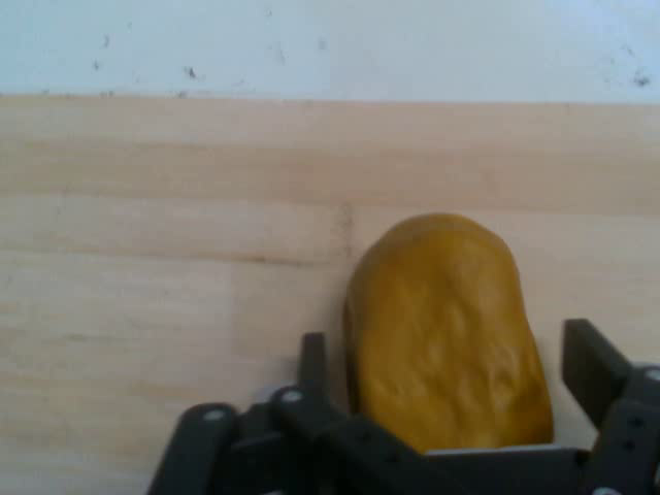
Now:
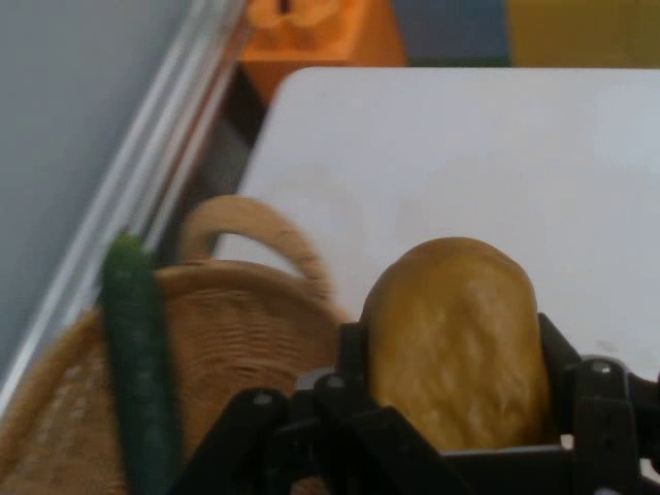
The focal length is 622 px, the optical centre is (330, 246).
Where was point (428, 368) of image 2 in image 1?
moved
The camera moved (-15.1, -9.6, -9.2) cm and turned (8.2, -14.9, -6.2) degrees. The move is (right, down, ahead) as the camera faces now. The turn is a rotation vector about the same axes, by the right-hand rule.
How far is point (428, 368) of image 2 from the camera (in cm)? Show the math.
In image 1: it moved, so can't triangulate
Depth by eye ~ 15.4 cm
